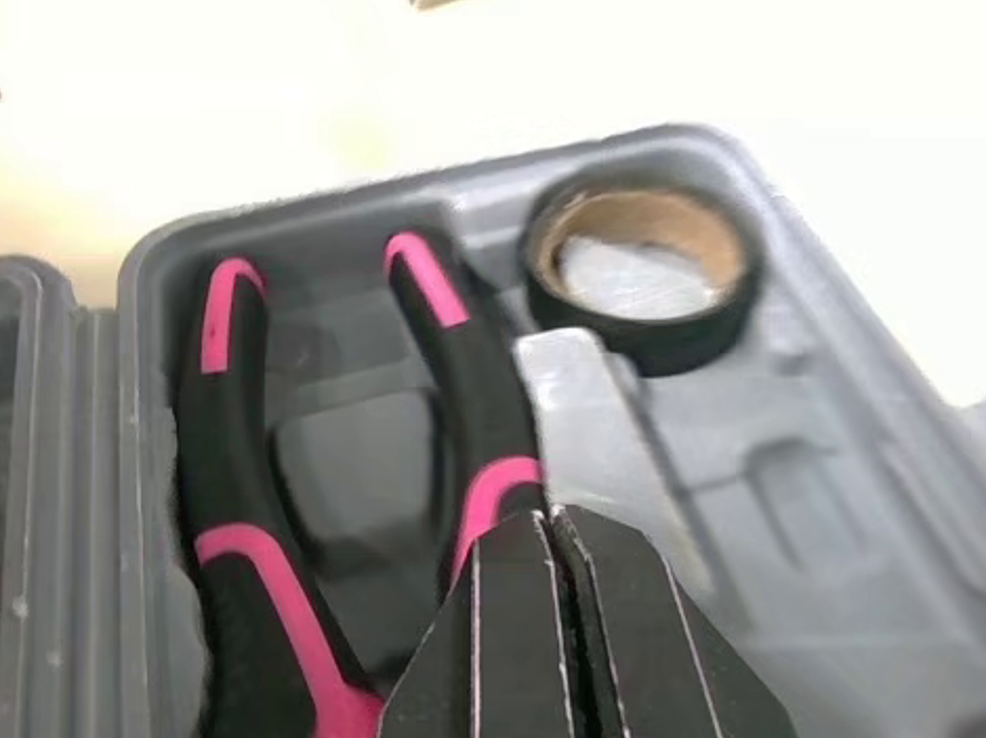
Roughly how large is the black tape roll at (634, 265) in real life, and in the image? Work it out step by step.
Real span ~ 4.1 cm
Edges: (536, 218), (745, 318)
Span in pixels = sqrt((745 - 536)**2 + (318 - 218)**2) = 232 px
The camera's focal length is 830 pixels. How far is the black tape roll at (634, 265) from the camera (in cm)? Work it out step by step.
Distance = focal length * real span / span in pixels = 830 * 4.1 / 232 = 14.7 cm
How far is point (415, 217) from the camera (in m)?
0.151
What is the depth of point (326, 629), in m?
0.109
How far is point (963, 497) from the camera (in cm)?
11.7
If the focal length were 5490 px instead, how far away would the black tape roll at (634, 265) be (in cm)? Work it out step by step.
Distance = focal length * real span / span in pixels = 5490 * 4.1 / 232 = 97.0 cm
